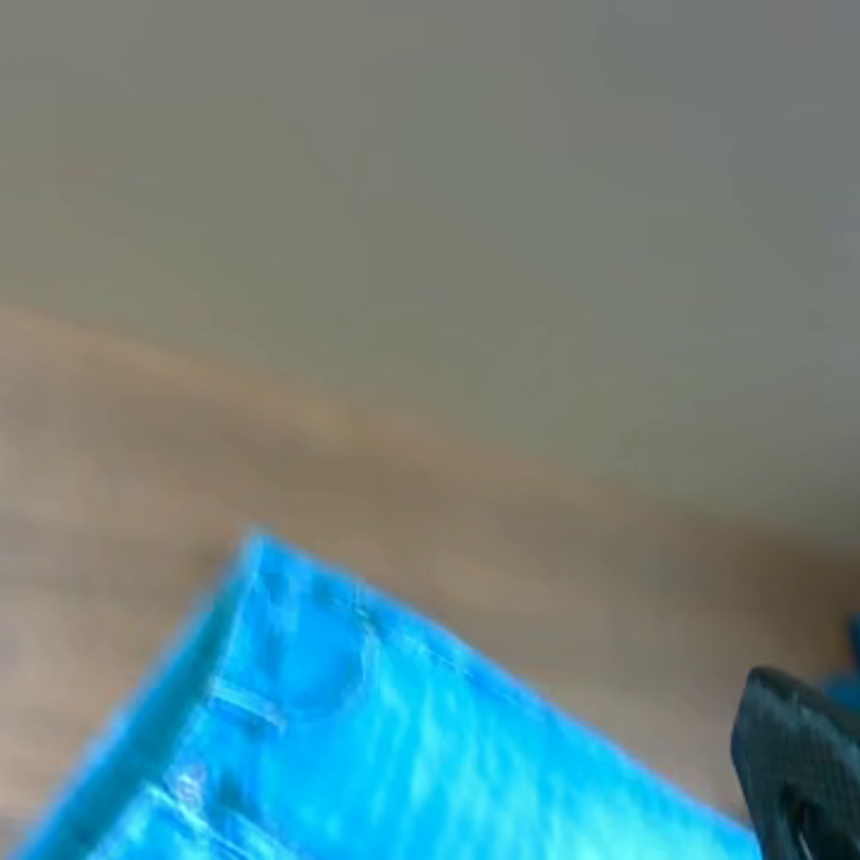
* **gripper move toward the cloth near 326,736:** left: 2.7 cm, down: 32.6 cm, forward: 29.3 cm
